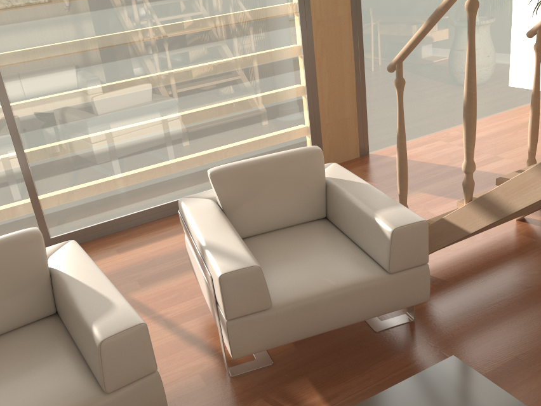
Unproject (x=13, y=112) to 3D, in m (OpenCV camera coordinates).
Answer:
(-1.58, -0.56, 3.41)

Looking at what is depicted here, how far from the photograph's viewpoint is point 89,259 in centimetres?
231

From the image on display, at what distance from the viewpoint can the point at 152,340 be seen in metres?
2.71

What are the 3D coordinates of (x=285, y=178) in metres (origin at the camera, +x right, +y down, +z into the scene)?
(0.07, -0.12, 2.73)

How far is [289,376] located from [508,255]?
1.46 meters

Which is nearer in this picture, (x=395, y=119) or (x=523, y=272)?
(x=523, y=272)

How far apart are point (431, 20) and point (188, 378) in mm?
1816

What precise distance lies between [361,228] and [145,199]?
1994 millimetres

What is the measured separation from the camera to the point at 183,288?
3140mm

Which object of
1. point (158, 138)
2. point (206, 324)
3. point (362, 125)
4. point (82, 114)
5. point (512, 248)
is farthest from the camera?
point (362, 125)

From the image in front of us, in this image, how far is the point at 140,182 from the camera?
12.9ft

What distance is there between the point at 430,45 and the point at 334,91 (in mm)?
1029

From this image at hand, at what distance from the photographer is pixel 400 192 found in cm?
282

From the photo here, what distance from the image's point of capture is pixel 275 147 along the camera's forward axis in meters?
4.38

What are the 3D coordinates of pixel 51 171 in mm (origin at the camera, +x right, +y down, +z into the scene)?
(-1424, -207, 3623)

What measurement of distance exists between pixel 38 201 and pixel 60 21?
3.74ft

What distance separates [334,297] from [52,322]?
1139mm

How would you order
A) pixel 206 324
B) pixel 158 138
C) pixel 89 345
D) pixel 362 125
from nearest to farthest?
1. pixel 89 345
2. pixel 206 324
3. pixel 158 138
4. pixel 362 125

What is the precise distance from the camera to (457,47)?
499 cm

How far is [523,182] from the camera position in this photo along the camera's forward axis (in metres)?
2.13

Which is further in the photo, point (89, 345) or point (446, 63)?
point (446, 63)

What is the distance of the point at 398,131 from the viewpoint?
2.70 metres

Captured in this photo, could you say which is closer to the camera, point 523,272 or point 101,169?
point 523,272
